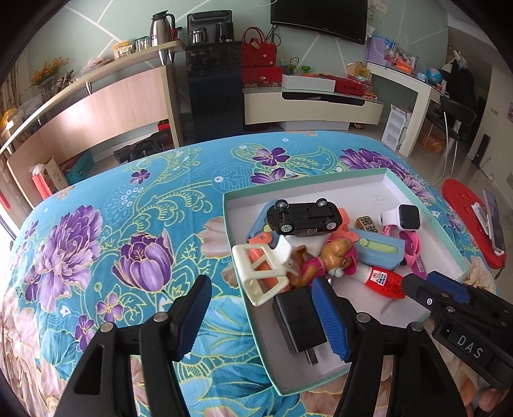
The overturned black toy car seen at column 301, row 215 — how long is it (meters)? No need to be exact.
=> Around 0.07 m, longest side.
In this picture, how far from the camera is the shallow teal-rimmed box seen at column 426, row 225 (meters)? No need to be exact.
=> Around 0.23 m.
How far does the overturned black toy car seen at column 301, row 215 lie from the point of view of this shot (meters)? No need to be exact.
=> The depth is 0.19 m.
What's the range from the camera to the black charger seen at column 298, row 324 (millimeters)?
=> Roughly 134 mm from the viewpoint.
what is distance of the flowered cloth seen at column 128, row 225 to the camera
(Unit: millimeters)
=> I'd say 244 mm.
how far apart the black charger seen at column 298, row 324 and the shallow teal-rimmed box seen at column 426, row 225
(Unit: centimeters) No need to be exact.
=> approx 26 cm
